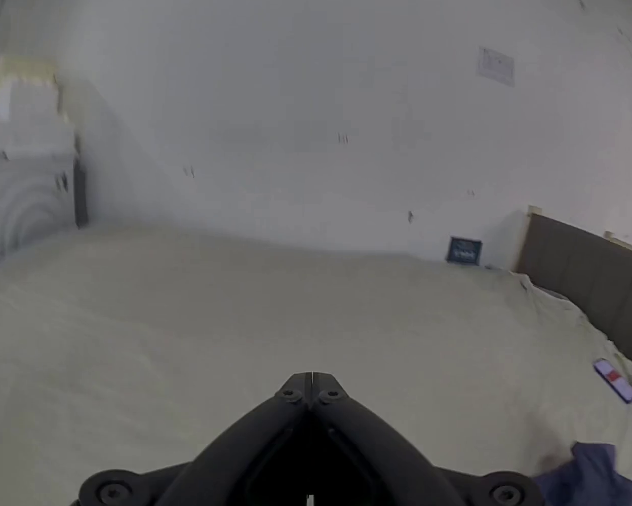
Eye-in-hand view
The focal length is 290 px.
Question: What's the camera depth reading for pixel (399, 161) in cm?
Answer: 113.2

Question: Pixel (441, 255) — depth in cm?
Answer: 125.8

Question: Depth to pixel (540, 190), please. (in cm)
Answer: 115.0

Question: 10 cm — is pixel (121, 424) closer than that to the camera? (Y/N)
Answer: N

